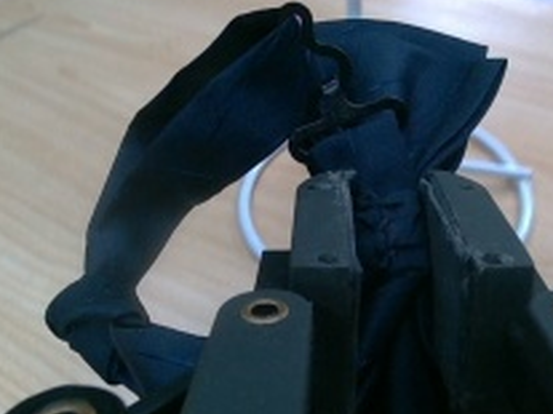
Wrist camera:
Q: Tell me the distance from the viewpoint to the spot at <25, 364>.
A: Roughly 23.3 cm.
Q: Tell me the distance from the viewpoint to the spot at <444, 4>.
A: Roughly 41.6 cm.
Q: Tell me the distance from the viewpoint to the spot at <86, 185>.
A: Roughly 30.9 cm.
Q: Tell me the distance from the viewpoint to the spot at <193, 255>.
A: Roughly 26.3 cm.
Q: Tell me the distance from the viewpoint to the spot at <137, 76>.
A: Roughly 38.7 cm.
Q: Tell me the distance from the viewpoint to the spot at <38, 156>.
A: Roughly 33.5 cm.
